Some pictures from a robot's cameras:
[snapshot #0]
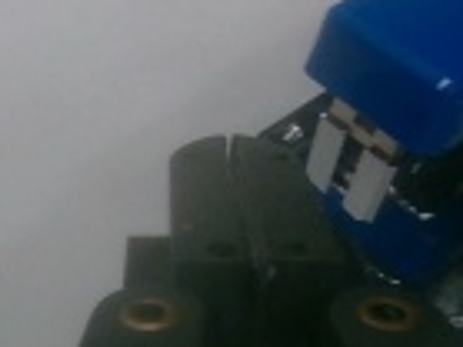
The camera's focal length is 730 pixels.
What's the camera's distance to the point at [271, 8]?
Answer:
The depth is 20.2 centimeters.
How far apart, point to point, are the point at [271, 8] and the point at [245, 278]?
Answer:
That's roughly 14.9 centimeters.
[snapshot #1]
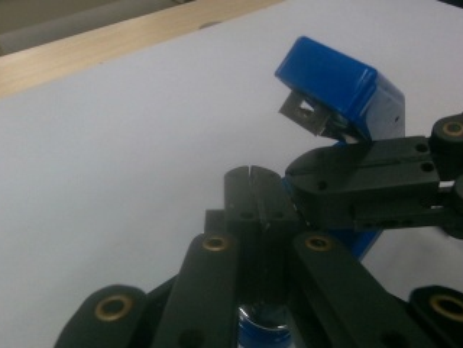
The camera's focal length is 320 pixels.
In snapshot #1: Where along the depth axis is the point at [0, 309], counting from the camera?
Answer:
Roughly 12.5 centimeters.
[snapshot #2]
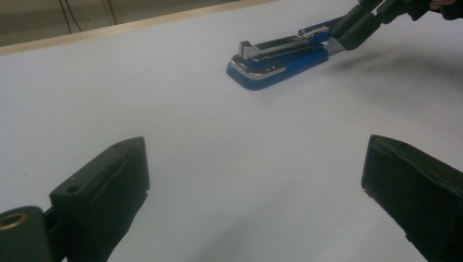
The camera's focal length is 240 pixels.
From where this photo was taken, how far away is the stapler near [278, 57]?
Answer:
About 27.0 centimeters from the camera.
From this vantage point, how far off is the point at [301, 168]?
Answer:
About 18.4 centimeters.
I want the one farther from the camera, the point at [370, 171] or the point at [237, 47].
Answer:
the point at [237, 47]
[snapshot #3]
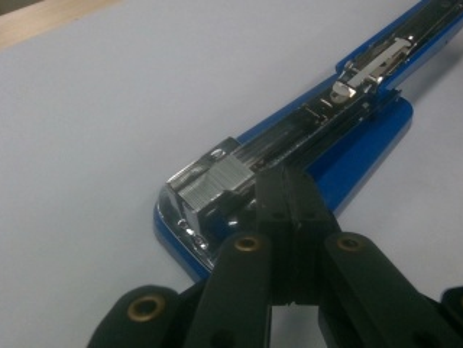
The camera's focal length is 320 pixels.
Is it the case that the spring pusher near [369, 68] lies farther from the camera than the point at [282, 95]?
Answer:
No.
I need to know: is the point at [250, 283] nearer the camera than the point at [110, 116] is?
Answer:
Yes.
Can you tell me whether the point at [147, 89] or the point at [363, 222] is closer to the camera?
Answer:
Pretty sure it's the point at [363, 222].
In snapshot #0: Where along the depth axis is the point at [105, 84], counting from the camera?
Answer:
The camera is 17.7 centimeters from the point at [105, 84].
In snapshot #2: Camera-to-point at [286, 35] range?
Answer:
Estimated at 36.3 centimeters.
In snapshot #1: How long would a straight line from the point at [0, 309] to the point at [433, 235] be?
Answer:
It's about 20.7 centimeters.
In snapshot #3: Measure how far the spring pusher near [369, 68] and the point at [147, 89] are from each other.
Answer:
12.3 centimeters
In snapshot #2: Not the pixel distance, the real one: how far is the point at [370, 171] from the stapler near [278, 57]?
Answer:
About 20.8 centimeters.
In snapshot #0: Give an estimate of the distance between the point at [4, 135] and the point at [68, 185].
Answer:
They're about 2.1 centimeters apart.
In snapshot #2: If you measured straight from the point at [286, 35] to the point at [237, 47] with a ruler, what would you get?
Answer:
I get 8.8 centimeters.
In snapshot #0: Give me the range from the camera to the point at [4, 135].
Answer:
16.3 centimeters.
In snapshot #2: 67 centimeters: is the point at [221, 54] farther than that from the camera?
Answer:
No.
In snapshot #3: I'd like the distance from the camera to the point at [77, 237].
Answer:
About 13.4 centimeters from the camera.
